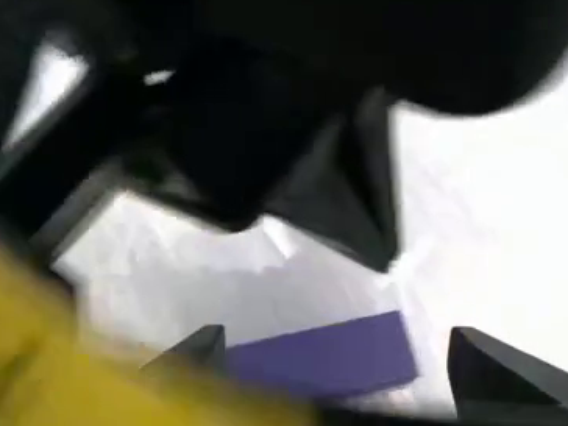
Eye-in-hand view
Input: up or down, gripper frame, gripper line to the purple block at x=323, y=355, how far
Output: Down: 44 mm
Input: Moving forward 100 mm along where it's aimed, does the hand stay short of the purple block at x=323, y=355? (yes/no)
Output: No
